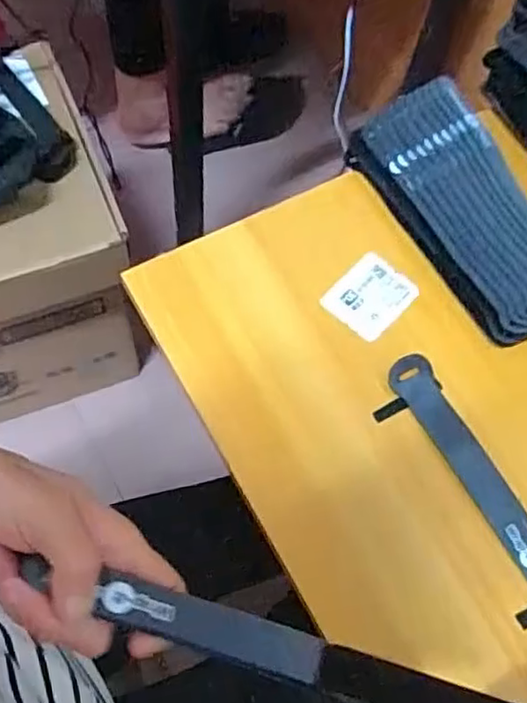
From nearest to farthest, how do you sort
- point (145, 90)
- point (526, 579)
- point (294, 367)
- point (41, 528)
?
point (41, 528), point (526, 579), point (294, 367), point (145, 90)

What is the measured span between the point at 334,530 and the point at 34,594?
0.22 meters

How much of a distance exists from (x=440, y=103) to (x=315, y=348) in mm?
206

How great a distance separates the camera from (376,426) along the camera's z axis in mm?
453

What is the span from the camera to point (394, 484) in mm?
434

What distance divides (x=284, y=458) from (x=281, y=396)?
0.152ft

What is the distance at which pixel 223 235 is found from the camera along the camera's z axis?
506 mm

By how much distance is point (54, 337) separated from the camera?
82.1 centimetres

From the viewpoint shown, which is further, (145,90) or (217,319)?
(145,90)

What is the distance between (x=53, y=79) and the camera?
774 millimetres

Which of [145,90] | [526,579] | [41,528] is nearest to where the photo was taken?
[41,528]

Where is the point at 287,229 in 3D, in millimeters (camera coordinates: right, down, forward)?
(16, -86, 508)

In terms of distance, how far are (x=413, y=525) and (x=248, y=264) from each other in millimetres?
223

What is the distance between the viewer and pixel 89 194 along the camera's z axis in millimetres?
694

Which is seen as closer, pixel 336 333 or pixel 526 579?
pixel 526 579

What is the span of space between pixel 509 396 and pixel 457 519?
0.10m

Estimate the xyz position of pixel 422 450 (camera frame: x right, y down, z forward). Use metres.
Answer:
(0.109, 0.071, 0.448)

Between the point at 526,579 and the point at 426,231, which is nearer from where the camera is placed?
the point at 526,579

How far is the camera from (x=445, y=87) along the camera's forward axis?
1.755ft

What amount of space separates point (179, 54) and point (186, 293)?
0.70 meters

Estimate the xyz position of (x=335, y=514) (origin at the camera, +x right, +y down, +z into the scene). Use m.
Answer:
(0.048, 0.110, 0.423)

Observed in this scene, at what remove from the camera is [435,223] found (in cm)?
51.4

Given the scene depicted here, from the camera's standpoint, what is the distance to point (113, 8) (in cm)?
95.6
